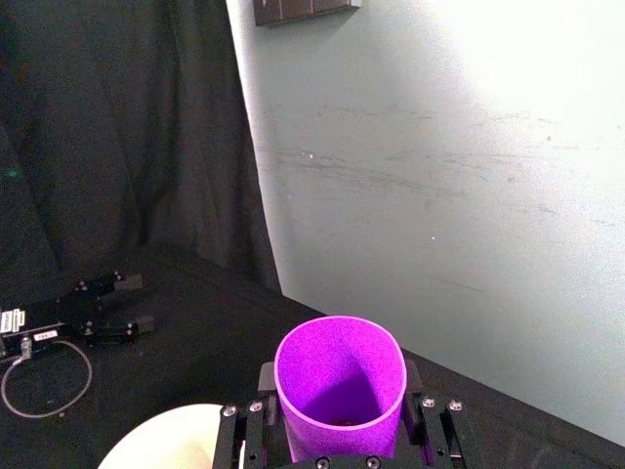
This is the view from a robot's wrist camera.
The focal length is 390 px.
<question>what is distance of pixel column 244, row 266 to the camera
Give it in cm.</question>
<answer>around 104.2 cm</answer>
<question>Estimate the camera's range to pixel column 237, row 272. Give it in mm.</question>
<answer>around 1047 mm</answer>
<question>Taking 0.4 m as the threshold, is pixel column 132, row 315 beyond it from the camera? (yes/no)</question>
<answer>yes</answer>
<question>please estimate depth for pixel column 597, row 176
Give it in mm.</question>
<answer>around 558 mm</answer>
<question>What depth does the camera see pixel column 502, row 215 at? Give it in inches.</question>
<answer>around 26.2 in</answer>
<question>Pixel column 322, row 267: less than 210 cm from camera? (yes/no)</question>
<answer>yes</answer>
